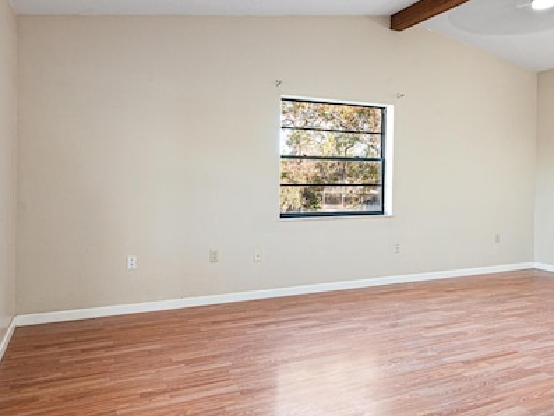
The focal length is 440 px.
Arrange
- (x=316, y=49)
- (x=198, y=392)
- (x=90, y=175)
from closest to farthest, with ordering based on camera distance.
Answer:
(x=198, y=392) < (x=90, y=175) < (x=316, y=49)

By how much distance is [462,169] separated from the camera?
537 centimetres

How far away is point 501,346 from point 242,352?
1842 millimetres

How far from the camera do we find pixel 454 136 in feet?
17.3

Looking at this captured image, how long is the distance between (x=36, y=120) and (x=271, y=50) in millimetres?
2159

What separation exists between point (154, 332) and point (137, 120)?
5.78ft

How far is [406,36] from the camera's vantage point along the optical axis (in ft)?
16.1

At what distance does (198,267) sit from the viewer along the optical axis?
4128 millimetres

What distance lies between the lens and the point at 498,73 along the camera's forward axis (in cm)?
552

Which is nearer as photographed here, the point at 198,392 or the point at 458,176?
the point at 198,392

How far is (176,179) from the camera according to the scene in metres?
3.98

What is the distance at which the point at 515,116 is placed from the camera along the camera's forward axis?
5.70 m

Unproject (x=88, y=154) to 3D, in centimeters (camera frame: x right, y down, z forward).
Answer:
(-155, -45, 368)

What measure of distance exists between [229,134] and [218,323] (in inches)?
66.6

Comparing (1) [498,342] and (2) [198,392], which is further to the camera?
(1) [498,342]

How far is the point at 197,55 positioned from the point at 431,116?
2.82 meters

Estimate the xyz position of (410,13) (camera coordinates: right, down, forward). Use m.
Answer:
(1.36, -1.98, 4.37)

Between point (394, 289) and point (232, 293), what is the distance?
1.75 metres

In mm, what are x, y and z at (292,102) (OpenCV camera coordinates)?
(162, -1095, 4530)

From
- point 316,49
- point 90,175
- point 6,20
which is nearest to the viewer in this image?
point 6,20

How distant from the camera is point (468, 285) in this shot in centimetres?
497

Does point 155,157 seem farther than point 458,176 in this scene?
No

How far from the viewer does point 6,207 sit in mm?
3089
